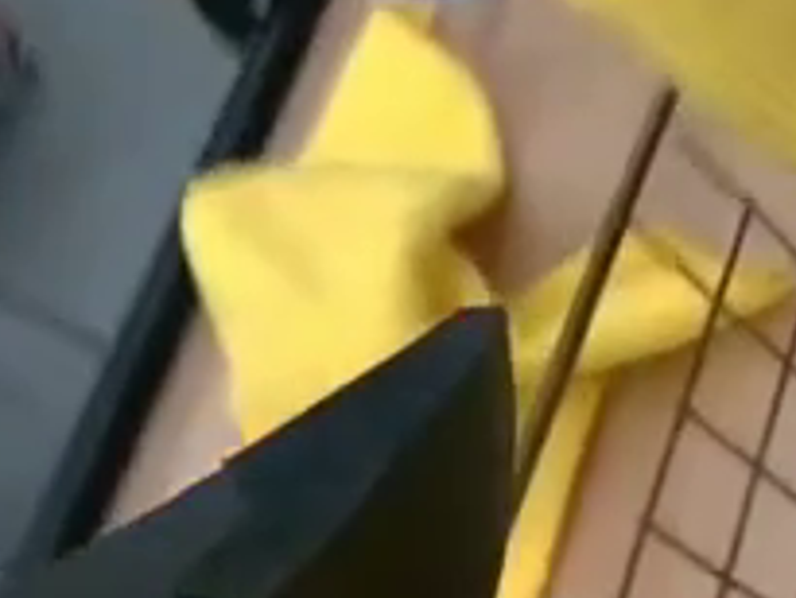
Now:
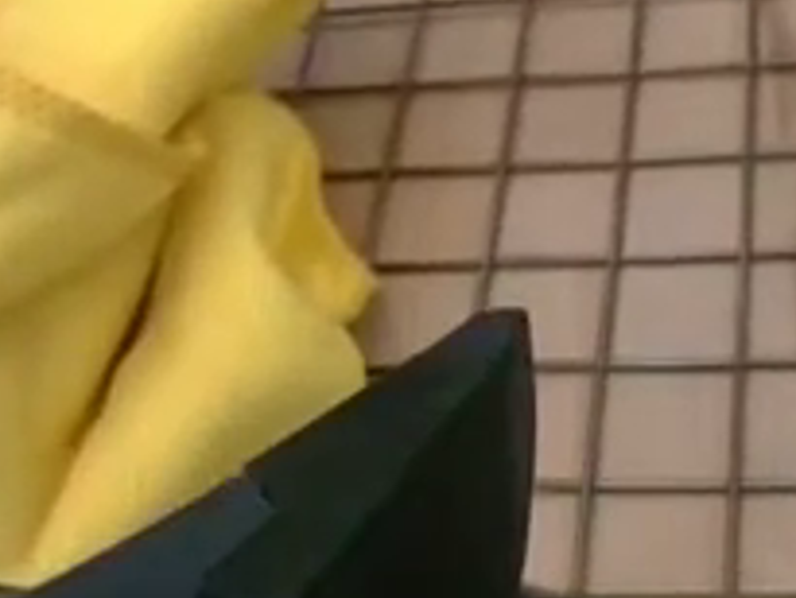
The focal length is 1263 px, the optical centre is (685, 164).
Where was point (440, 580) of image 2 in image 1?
on the gripper
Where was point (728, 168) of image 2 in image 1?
out of view
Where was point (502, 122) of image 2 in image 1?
out of view
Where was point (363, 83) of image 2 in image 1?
out of view
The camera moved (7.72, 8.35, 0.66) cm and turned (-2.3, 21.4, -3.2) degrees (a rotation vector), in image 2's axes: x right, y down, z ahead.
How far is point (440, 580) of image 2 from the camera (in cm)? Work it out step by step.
In image 1: it moves with the camera, so can't triangulate
Depth by eye ≈ 8.0 cm
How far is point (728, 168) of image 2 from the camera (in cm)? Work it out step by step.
In image 1: out of view, so can't triangulate
Depth by eye ≈ 28.4 cm
